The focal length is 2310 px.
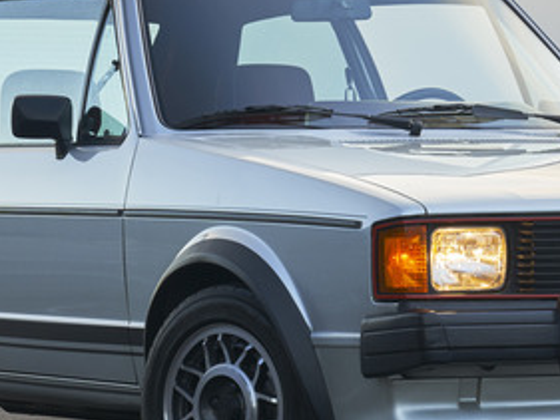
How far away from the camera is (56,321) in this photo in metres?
7.90

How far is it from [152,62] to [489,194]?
1674 millimetres

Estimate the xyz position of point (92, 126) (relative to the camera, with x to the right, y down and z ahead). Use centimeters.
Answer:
(-64, -29, 792)

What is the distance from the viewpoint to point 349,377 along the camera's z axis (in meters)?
6.63

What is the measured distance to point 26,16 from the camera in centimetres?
861

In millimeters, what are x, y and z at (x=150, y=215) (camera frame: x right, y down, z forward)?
(-416, 19, 7456)

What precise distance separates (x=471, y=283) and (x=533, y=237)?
0.23 m

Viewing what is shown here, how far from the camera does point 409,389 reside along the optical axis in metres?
6.57

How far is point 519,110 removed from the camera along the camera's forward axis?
8226 millimetres

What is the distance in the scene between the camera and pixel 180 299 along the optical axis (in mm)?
7425

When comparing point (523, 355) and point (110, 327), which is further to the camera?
point (110, 327)

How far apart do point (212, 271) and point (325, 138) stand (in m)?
0.62

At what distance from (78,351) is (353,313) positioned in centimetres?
150

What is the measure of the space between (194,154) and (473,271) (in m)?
1.18

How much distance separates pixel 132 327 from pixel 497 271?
1465mm

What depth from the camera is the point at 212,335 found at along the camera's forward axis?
7165 millimetres

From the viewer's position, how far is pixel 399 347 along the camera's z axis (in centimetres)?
640

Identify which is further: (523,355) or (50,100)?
(50,100)

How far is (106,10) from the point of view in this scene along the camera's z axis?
8148mm

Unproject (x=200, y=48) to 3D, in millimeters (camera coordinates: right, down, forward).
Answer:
(-273, -554, 7974)
